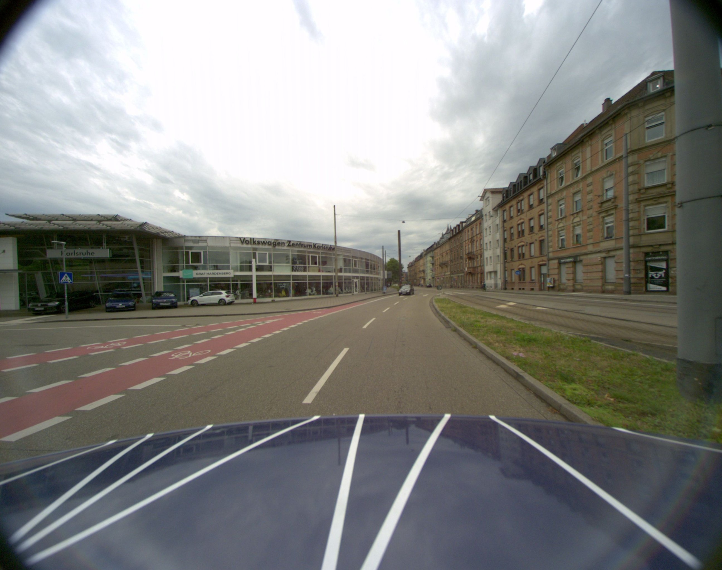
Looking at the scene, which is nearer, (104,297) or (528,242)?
(104,297)

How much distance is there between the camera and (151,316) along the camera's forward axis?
17.9m

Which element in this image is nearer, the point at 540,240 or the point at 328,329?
the point at 328,329

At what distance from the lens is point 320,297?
33.6 metres

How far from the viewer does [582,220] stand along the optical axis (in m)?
25.8

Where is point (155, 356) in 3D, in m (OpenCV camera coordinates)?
(-5.73, 1.89, 7.00)

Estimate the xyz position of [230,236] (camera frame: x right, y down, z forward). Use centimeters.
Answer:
(-1433, -552, 2754)

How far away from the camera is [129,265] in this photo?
4192cm

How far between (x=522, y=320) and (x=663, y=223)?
20216 mm

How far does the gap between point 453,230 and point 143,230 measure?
2749 inches

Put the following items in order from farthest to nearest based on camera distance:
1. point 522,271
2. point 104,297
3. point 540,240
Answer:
point 522,271 → point 540,240 → point 104,297

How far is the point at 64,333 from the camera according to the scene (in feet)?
38.4

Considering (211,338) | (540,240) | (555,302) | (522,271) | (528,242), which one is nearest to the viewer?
(211,338)

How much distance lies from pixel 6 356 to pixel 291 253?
23940 mm

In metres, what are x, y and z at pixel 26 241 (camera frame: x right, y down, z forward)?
(-31.18, -4.24, 23.53)

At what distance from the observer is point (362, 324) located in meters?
11.1

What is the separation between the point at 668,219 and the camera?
19.1 m

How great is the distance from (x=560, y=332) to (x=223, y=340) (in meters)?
11.0

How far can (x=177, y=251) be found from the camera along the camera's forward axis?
28246 millimetres

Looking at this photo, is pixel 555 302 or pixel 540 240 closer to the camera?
pixel 555 302

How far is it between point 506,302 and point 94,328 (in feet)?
83.3

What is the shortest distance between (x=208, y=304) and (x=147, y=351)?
61.4 feet

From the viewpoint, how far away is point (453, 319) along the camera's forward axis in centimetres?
1058
